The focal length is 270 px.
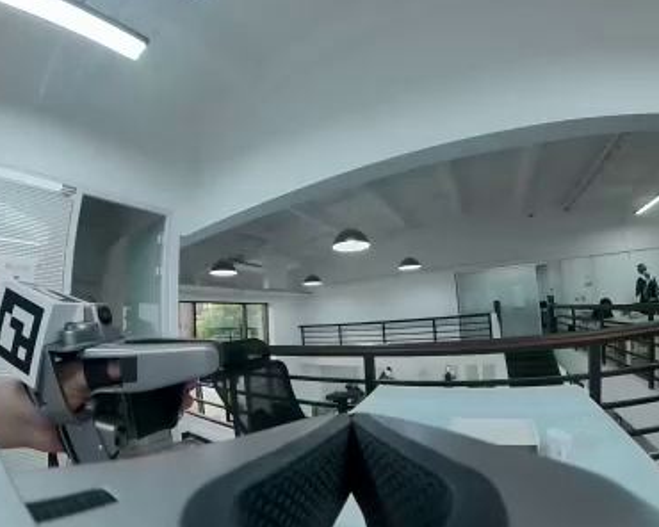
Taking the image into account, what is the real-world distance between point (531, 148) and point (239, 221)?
14.710ft

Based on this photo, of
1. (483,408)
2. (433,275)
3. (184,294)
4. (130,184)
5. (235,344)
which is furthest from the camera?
(433,275)

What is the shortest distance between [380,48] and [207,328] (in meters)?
6.625

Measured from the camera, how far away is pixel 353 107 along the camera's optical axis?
6.234 ft

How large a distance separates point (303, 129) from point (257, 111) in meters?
0.751

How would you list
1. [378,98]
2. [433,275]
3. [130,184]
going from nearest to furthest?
[378,98]
[130,184]
[433,275]

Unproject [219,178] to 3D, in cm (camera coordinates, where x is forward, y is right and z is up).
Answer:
(263.5, -112.6, 87.0)

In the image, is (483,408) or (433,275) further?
(433,275)

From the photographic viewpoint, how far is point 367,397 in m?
1.264

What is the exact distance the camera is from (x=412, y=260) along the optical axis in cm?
613.1

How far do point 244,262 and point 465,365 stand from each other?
219.06 inches

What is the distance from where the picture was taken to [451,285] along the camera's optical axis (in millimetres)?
6606

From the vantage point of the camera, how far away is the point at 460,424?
671 millimetres

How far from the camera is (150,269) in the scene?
2643 mm

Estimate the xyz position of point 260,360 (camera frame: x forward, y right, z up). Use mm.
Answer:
(1673, -453, -628)

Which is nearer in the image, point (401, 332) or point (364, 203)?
point (364, 203)

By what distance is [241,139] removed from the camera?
2.558 m

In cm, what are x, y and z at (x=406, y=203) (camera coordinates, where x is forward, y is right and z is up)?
(576.1, 170.6, 134.0)

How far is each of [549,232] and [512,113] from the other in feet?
19.931

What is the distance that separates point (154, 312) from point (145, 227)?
1.027m

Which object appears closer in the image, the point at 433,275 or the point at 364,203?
the point at 364,203

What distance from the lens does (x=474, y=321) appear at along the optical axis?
20.699 ft

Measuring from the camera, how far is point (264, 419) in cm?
140.1
